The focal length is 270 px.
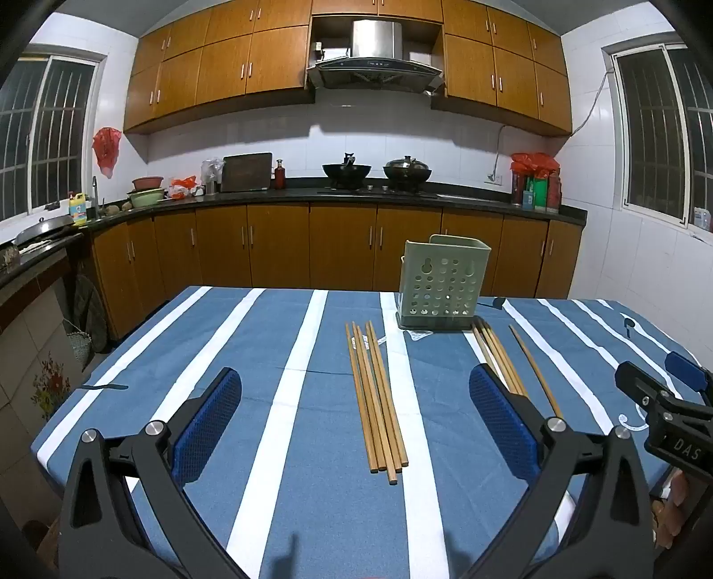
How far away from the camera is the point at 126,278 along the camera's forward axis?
1.296 m

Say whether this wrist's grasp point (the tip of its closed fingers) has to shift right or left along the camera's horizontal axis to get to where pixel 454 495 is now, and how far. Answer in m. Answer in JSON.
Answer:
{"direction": "right", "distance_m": 0.086}

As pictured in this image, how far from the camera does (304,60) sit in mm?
1324

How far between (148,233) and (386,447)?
2.005m

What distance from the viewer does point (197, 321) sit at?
0.425m

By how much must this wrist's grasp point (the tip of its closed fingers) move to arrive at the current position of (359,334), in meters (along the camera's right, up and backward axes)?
(0.006, -0.035, -0.289)

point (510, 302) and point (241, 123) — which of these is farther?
point (241, 123)

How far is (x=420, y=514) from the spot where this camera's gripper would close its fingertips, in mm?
161

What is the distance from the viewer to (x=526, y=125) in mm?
1642

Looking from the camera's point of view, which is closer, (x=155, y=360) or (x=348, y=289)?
(x=155, y=360)

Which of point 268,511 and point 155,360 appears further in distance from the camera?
point 155,360

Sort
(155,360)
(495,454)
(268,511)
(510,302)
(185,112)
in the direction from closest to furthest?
(268,511) → (495,454) → (155,360) → (510,302) → (185,112)

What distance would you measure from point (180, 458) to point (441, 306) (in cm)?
42.1

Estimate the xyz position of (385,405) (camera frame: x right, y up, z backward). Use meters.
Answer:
(0.033, -0.129, -0.286)

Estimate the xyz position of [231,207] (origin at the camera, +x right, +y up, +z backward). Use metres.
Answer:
(-0.761, 0.498, -1.512)

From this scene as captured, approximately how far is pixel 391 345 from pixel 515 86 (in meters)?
2.127

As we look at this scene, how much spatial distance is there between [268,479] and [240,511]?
43mm

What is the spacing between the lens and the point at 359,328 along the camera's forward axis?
43.6 cm

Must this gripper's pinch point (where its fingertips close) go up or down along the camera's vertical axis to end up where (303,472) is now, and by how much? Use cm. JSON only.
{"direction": "down", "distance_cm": 12.8}

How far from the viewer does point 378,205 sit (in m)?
1.520

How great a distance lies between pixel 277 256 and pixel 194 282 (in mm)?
674

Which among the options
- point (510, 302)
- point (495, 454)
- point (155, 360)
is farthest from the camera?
point (510, 302)

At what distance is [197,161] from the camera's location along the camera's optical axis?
190.8 centimetres

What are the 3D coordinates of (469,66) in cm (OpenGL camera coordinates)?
(78.4, 154.5, -130.9)

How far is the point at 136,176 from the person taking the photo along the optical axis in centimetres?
177.6

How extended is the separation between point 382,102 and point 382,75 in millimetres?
347

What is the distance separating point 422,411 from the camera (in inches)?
10.93
